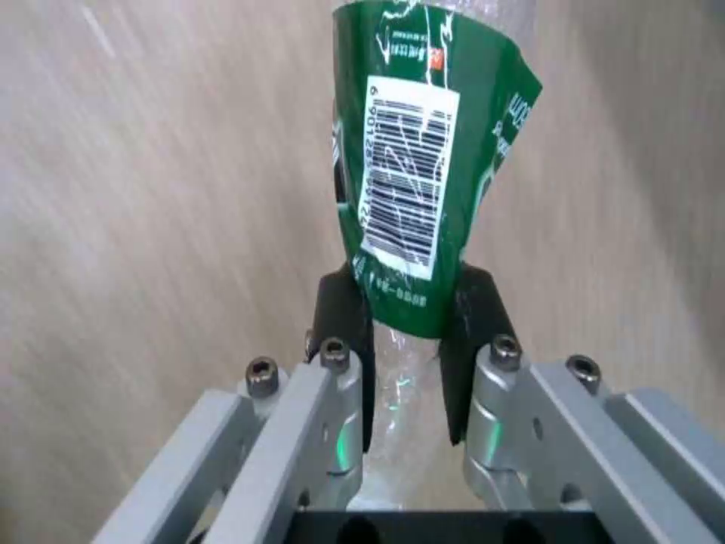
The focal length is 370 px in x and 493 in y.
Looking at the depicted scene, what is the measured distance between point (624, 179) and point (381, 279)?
30.2cm

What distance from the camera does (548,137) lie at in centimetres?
31.8

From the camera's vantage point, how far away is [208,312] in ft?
0.966

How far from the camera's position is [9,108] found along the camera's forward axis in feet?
1.107

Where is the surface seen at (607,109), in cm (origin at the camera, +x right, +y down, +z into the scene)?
(21.4, -10.8, 32.2)

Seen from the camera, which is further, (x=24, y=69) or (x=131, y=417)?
(x=24, y=69)

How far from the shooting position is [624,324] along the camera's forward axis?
28.5 cm

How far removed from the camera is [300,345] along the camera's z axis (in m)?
0.287

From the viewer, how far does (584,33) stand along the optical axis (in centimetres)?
33.8

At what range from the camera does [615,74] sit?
0.329 meters

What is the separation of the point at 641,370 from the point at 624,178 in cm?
12.0

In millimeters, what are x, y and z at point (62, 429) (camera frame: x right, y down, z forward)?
(-231, 90, 279)

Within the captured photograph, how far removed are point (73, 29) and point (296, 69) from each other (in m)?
0.222

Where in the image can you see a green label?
(423, 152)

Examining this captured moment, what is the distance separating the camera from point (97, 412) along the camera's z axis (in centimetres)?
28.1

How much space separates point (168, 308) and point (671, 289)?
40.0 cm
